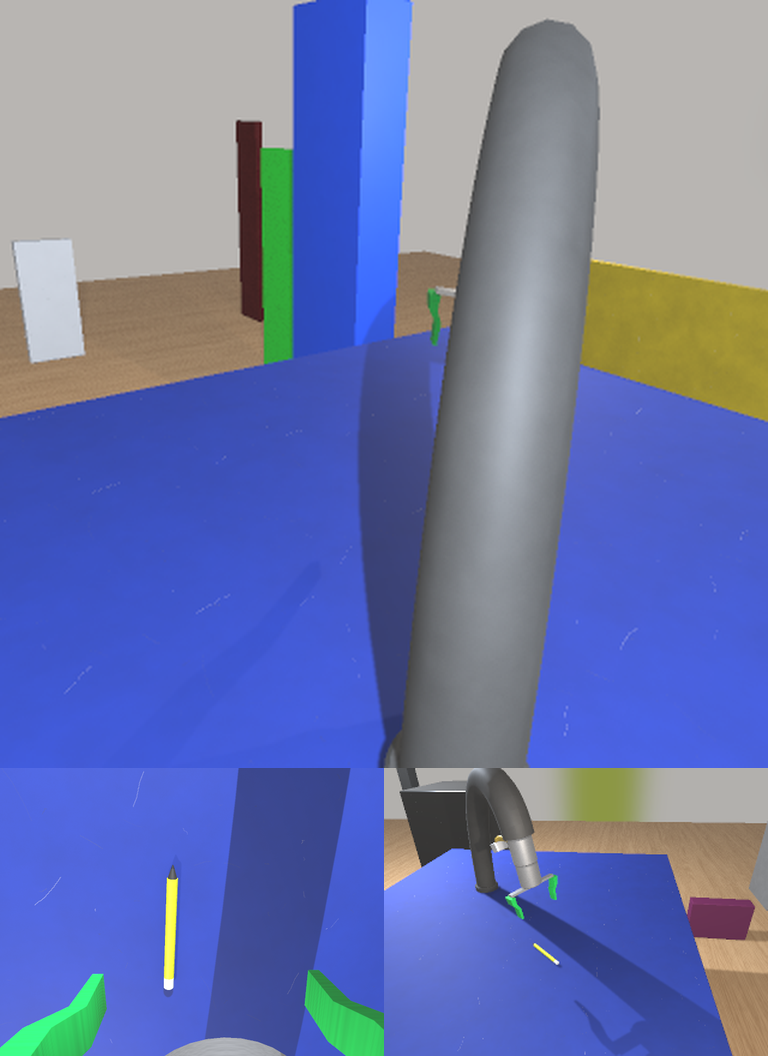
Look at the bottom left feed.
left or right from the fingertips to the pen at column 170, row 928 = left
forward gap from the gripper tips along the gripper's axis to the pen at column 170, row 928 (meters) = 0.13
